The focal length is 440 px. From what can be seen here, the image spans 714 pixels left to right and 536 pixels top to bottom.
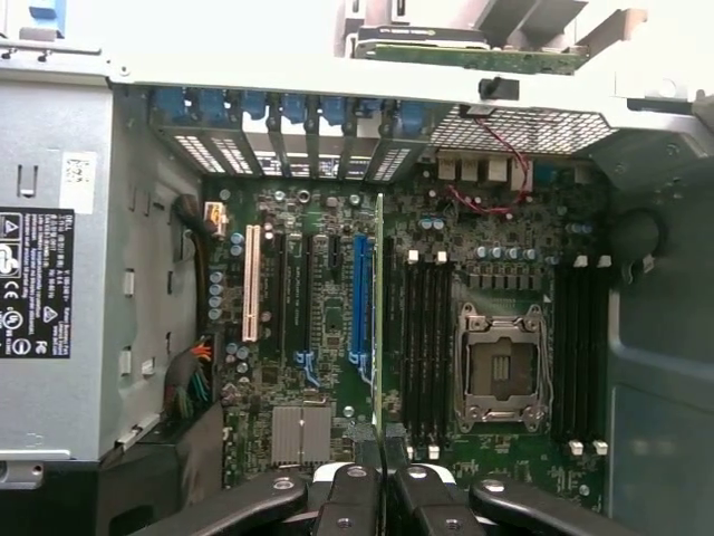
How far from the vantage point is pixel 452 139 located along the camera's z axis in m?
0.298

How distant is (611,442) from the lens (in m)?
0.350

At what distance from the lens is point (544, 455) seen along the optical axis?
1.160ft

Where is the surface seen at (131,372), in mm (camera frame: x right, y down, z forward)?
(-113, 50, 220)

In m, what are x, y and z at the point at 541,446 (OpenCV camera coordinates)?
(0.150, 0.140, 0.354)

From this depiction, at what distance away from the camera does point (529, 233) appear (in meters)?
0.357

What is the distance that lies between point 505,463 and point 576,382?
0.087m

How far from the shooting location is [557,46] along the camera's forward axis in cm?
38.0

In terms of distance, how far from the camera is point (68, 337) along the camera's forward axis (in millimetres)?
187

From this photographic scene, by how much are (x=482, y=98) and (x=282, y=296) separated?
0.197m

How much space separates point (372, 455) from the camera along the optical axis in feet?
0.420

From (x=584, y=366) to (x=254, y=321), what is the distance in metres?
0.266

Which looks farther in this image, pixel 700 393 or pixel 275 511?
pixel 700 393

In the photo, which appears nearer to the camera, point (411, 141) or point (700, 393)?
point (411, 141)

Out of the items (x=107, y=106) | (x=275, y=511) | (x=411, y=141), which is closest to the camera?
(x=275, y=511)

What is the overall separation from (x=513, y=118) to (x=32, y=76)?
9.52 inches

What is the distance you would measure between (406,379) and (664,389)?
0.589 feet

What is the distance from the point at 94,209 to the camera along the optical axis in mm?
189

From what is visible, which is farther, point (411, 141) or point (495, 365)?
point (495, 365)

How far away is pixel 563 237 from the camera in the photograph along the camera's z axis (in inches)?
14.14

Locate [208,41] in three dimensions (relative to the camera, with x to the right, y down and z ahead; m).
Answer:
(-0.121, -0.189, 0.357)

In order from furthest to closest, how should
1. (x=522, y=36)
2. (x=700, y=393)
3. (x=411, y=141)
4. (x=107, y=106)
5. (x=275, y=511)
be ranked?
(x=522, y=36), (x=700, y=393), (x=411, y=141), (x=107, y=106), (x=275, y=511)

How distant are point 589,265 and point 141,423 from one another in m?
0.333
